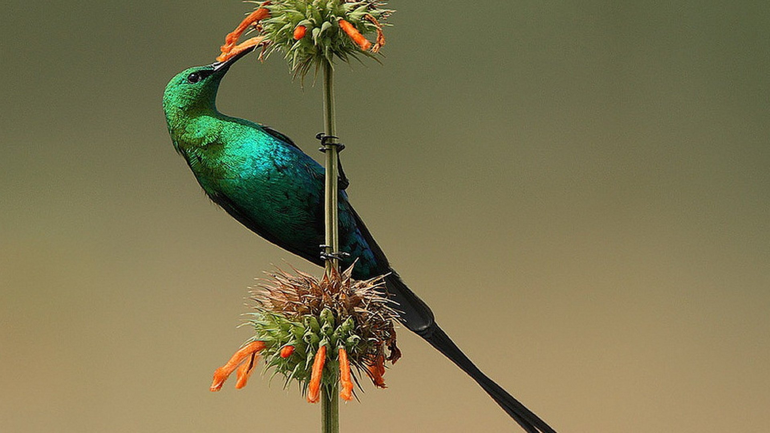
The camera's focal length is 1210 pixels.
Q1. From the image, estimate how long the spiny flower head at (318, 331) really is.
A1. 0.079m or so.

Q2. Give your best guess for how wide the orange tubular flower at (317, 375) is.
A2. Somewhere near 0.004m.

Q3. How far does the orange tubular flower at (317, 375) lie from the point of view of this shot?
A3. 0.487m, roughly.

